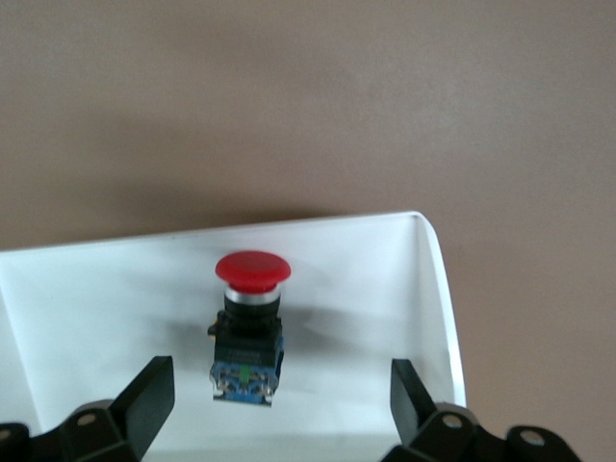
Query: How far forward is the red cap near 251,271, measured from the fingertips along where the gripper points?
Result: 39 millimetres from the fingertips.
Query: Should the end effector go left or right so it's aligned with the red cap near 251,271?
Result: For the red cap near 251,271, it's left.
